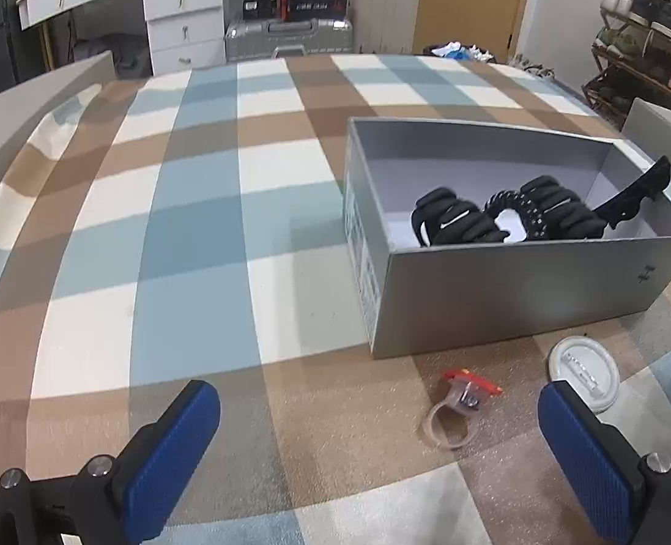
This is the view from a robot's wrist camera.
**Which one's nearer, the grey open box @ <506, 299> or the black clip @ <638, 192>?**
The grey open box

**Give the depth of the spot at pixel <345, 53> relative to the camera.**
1.254 m

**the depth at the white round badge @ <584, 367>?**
0.149 m

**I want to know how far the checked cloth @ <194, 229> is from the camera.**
0.215 m

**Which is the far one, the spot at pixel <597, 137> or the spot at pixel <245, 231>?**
The spot at pixel <597, 137>

